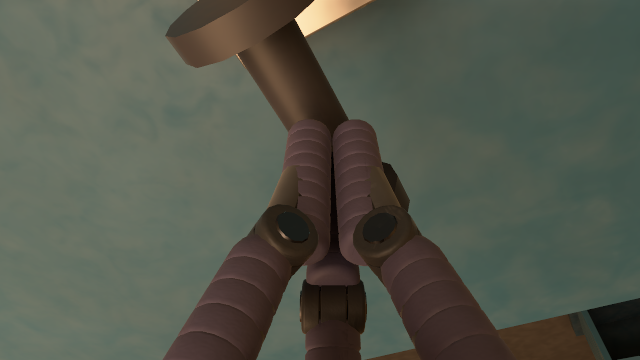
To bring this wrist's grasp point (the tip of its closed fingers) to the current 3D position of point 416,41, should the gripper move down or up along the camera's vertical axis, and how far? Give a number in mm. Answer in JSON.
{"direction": "up", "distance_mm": 77}

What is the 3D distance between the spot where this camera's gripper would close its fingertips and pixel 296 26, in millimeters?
45

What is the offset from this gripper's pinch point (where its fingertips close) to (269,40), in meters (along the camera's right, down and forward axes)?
(-0.019, -0.037, -0.003)

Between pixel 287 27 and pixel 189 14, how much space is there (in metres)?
0.03

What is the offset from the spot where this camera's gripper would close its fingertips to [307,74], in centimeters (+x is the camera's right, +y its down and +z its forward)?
(-0.8, -3.0, 0.7)

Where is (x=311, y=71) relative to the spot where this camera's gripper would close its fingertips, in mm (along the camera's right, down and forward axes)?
(-6, -31, 7)

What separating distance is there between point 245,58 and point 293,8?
0.03 meters

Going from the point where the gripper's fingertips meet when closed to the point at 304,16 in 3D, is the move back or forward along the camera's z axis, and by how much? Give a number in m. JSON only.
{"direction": "forward", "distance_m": 0.083}

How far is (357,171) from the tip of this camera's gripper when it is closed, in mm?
21

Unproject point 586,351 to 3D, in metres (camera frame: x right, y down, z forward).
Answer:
(1.252, 0.805, 1.978)

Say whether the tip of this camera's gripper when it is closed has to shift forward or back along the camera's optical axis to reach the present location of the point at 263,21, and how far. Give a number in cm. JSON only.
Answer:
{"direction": "back", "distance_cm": 2.1}

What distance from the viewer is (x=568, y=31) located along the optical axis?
24.1 cm

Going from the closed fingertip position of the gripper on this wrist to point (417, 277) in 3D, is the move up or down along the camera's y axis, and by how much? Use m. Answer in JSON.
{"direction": "down", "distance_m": 0.023}

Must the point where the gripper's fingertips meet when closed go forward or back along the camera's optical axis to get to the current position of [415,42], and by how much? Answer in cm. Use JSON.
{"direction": "forward", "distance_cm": 11.8}

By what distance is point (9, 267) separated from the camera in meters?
0.41

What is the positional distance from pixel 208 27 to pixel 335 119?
0.06 meters

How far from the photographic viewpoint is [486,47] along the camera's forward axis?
0.25 metres

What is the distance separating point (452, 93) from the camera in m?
0.27

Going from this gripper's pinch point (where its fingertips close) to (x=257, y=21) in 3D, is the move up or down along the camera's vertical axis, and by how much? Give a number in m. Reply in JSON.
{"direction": "up", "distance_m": 0.036}

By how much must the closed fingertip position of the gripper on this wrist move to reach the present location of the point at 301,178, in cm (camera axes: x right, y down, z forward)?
(-0.8, 0.4, -2.2)
